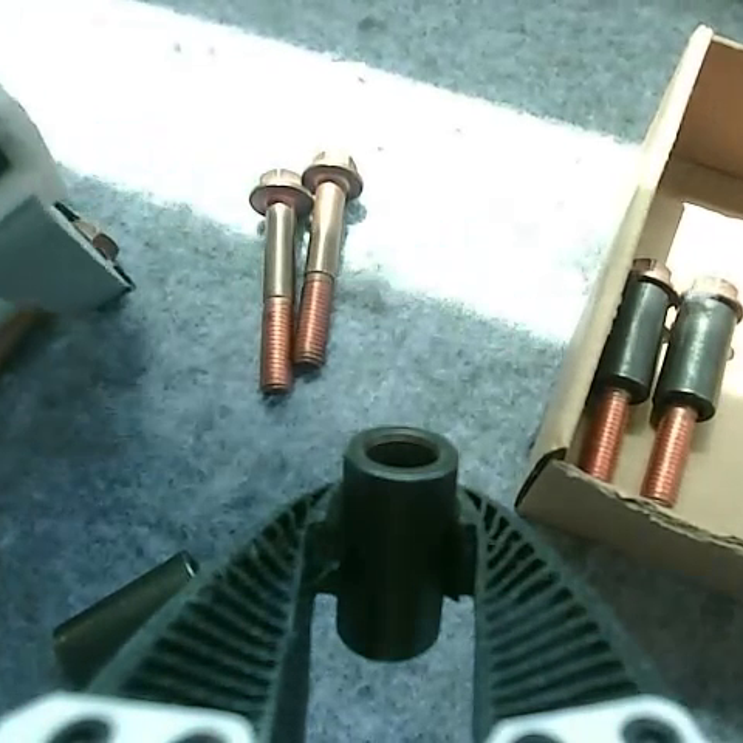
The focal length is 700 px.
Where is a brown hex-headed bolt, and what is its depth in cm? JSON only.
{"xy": [688, 387], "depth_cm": 19.6}
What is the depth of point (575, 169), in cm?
25.4
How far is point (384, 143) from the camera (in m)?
0.253
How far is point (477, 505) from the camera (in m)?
0.121
